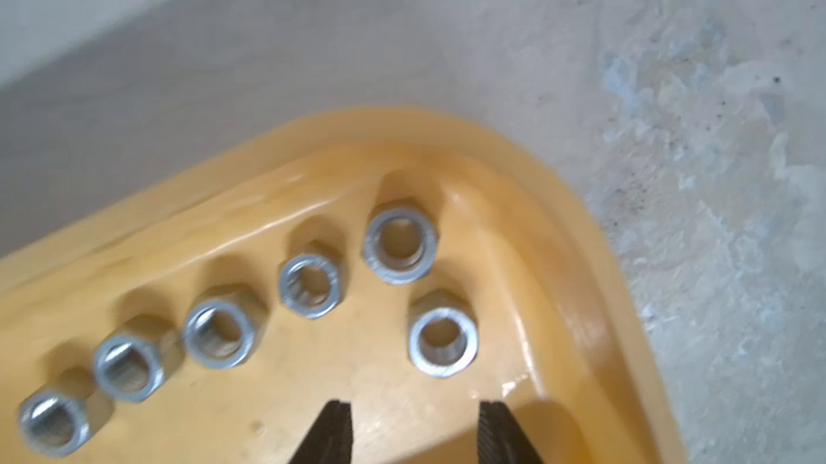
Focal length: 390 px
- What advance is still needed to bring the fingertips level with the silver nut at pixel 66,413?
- 0.035 meters.
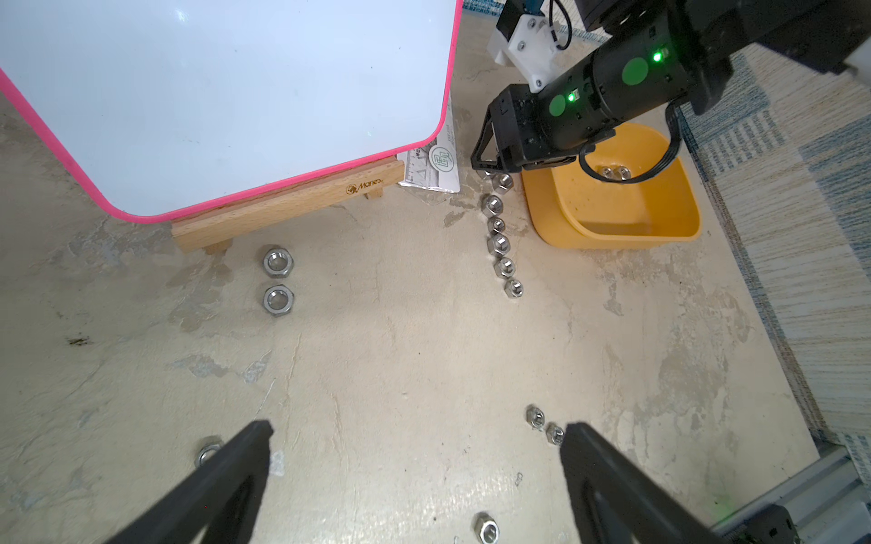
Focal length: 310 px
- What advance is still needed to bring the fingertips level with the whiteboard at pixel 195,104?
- 0.144 meters.
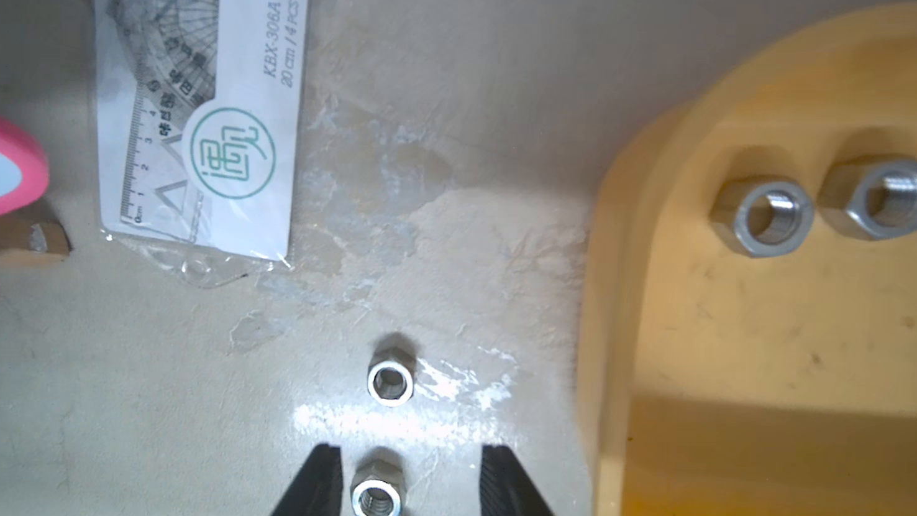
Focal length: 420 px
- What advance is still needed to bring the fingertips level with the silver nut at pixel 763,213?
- 0.071 meters.
